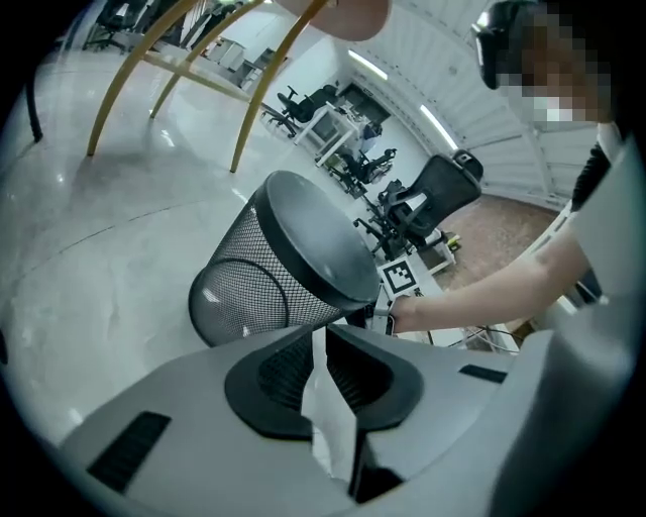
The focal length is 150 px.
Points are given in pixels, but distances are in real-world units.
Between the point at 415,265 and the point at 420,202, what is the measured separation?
6.882 feet

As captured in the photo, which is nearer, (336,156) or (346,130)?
(346,130)

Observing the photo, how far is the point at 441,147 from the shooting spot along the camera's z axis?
117.15 inches

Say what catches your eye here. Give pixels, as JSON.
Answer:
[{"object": "wastebasket", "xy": [294, 253]}]

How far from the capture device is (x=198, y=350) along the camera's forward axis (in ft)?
0.636

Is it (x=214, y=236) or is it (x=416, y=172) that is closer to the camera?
(x=214, y=236)

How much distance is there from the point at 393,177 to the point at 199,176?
5210mm

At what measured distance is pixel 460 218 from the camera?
2511 mm

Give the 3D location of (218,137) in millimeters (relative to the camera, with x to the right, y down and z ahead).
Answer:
(-532, -615, 587)

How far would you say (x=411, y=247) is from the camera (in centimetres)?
143.5

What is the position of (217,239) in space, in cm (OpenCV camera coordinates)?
(-26.1, -3.9, 34.2)

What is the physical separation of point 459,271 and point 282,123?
355.6 centimetres

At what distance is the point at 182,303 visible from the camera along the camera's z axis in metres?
0.215

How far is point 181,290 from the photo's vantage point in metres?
0.224

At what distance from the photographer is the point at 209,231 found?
334 mm

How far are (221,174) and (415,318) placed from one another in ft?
2.416

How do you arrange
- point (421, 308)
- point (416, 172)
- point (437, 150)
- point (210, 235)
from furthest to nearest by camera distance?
point (416, 172)
point (437, 150)
point (210, 235)
point (421, 308)

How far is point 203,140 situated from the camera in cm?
48.2
